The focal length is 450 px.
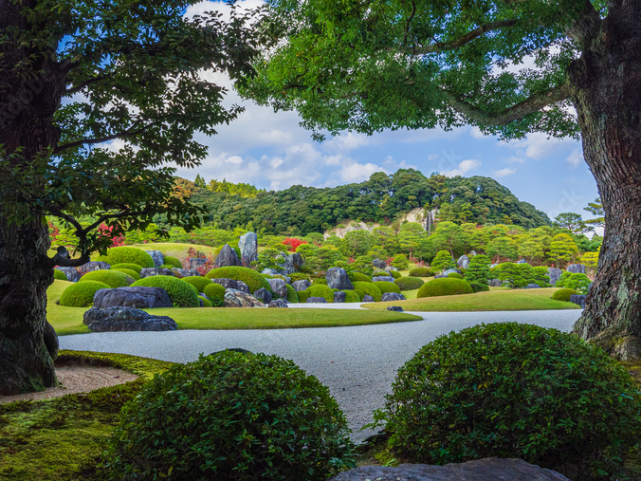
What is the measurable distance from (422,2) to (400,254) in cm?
3276

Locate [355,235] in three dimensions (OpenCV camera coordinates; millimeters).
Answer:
(2788, -412, 37489)

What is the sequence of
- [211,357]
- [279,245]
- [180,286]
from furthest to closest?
[279,245] > [180,286] > [211,357]

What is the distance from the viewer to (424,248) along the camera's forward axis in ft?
125

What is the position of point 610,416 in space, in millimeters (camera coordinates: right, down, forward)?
(1606, 980, 2613)

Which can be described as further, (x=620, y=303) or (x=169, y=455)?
(x=620, y=303)

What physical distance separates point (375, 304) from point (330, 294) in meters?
4.04

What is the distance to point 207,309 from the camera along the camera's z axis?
537 inches

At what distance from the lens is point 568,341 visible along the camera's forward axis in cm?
298

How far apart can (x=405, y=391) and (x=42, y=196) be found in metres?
3.41

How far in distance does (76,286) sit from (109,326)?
531 cm

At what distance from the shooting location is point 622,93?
6.56 m

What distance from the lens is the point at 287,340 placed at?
9073mm

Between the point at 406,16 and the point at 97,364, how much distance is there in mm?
6446

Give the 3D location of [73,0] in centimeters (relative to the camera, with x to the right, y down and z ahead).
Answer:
(-222, -215, 390)

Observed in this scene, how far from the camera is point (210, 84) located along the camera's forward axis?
4983mm

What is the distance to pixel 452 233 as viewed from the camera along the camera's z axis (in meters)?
37.7

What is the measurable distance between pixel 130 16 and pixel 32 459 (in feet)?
12.4

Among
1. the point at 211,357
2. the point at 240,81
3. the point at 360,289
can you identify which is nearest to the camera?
the point at 211,357

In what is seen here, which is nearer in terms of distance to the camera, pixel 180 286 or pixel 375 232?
pixel 180 286

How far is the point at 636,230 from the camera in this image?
6348 millimetres

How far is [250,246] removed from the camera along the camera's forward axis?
28.5 meters

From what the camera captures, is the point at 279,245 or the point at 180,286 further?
the point at 279,245
